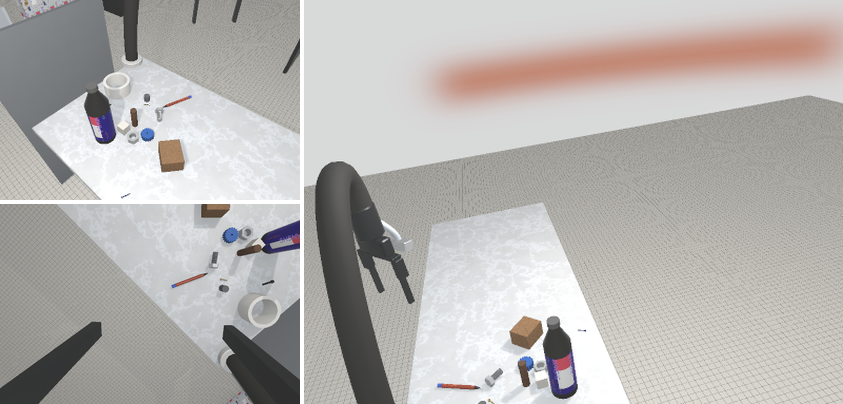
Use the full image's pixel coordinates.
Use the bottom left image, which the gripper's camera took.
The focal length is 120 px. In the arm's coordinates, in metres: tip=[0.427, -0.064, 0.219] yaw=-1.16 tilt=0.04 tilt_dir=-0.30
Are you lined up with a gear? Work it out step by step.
Gear: pixel (230, 235)
Spot straight below the gripper: (161, 288)
Gap right in the picture ≈ 0.194 m
Gap up in the picture ≈ 0.161 m
Picture right, in the arm's axes = (cos(yaw), sin(yaw)) = (cos(-1.16), sin(-1.16)) = (0.399, -0.917)
Picture up, in the arm's axes = (-sin(yaw), cos(yaw)) = (0.917, 0.399)
Move = gap right × picture right + gap up × picture up = 0.194 × (0.399, -0.917) + 0.161 × (0.917, 0.399) = (0.225, -0.114) m
Goal = tip + move = (0.427, -0.064) + (0.225, -0.114) = (0.652, -0.178) m
Length of the move = √(0.225² + (-0.114)²) = 0.252 m
Lined up (within 0.02 m)? 0.252 ≥ 0.02, so no
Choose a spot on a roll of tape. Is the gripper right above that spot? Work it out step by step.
Roll of tape: pixel (267, 313)
Spot straight below the gripper: (161, 288)
Gap right in the picture ≈ 0.334 m
Gap up in the picture ≈ -0.066 m
Picture right, in the arm's axes = (cos(yaw), sin(yaw)) = (cos(-1.16), sin(-1.16)) = (0.399, -0.917)
Picture up, in the arm's axes = (-sin(yaw), cos(yaw)) = (0.917, 0.399)
Move = gap right × picture right + gap up × picture up = 0.334 × (0.399, -0.917) + (-0.066) × (0.917, 0.399) = (0.073, -0.333) m
Goal = tip + move = (0.427, -0.064) + (0.073, -0.333) = (0.500, -0.397) m
Length of the move = √(0.073² + (-0.333)²) = 0.341 m
Lined up (within 0.02 m)? 0.341 ≥ 0.02, so no
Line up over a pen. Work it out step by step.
Pen: pixel (189, 280)
Spot straight below the gripper: (161, 288)
Gap right in the picture ≈ 0.084 m
Gap up in the picture ≈ 0.031 m
Picture right, in the arm's axes = (cos(yaw), sin(yaw)) = (cos(-1.16), sin(-1.16)) = (0.399, -0.917)
Picture up, in the arm's axes = (-sin(yaw), cos(yaw)) = (0.917, 0.399)
Move = gap right × picture right + gap up × picture up = 0.084 × (0.399, -0.917) + 0.031 × (0.917, 0.399) = (0.062, -0.065) m
Goal = tip + move = (0.427, -0.064) + (0.062, -0.065) = (0.489, -0.129) m
Length of the move = √(0.062² + (-0.065)²) = 0.090 m
Lined up already (within 0.02 m)? 0.090 ≥ 0.02, so no
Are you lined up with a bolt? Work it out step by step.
Bolt: pixel (214, 260)
Spot straight below the gripper: (161, 288)
Gap right in the picture ≈ 0.152 m
Gap up in the picture ≈ 0.090 m
Picture right, in the arm's axes = (cos(yaw), sin(yaw)) = (cos(-1.16), sin(-1.16)) = (0.399, -0.917)
Picture up, in the arm's axes = (-sin(yaw), cos(yaw)) = (0.917, 0.399)
Move = gap right × picture right + gap up × picture up = 0.152 × (0.399, -0.917) + 0.090 × (0.917, 0.399) = (0.143, -0.103) m
Goal = tip + move = (0.427, -0.064) + (0.143, -0.103) = (0.570, -0.167) m
Length of the move = √(0.143² + (-0.103)²) = 0.176 m
Lined up (within 0.02 m)? 0.176 ≥ 0.02, so no
